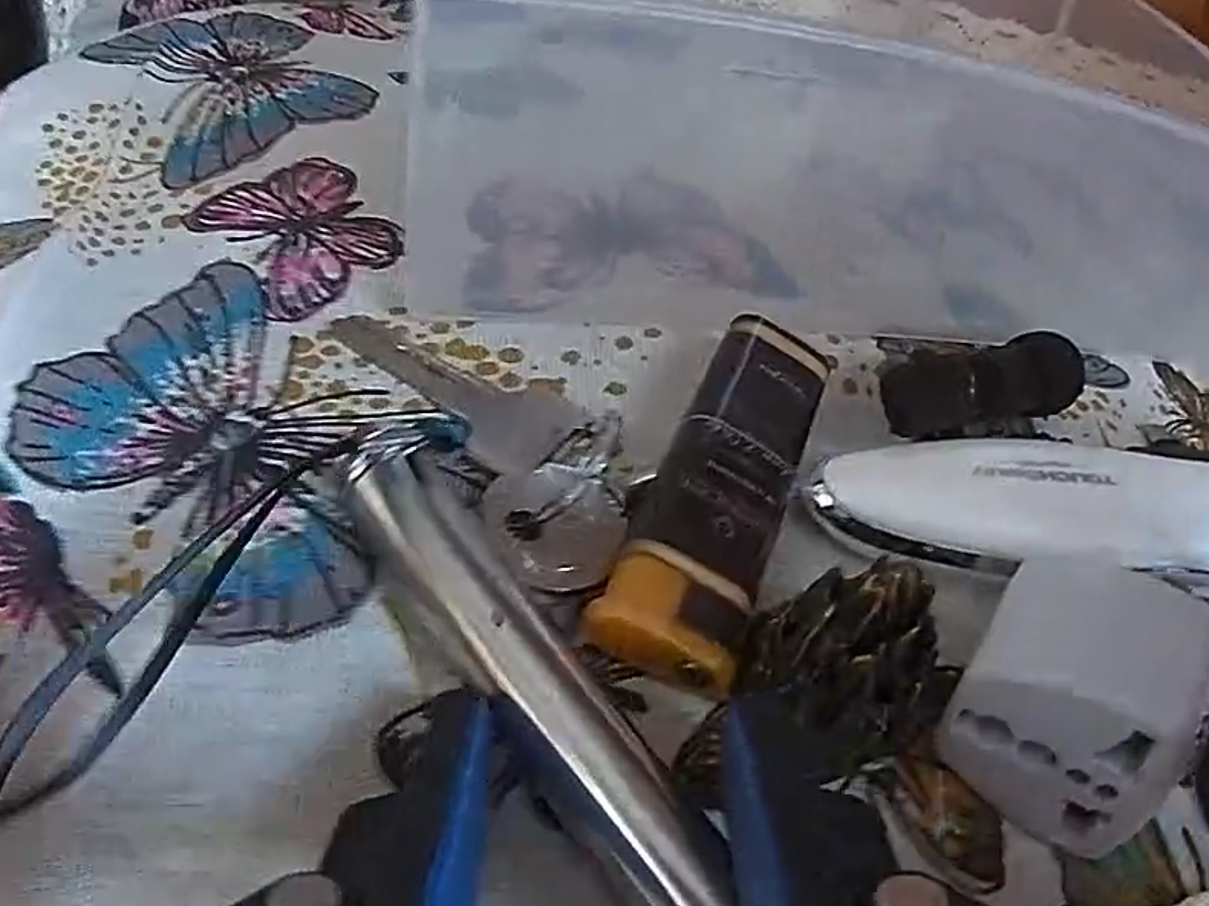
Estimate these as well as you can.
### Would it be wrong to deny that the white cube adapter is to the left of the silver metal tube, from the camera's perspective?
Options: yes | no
no

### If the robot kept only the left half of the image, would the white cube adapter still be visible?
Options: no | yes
no

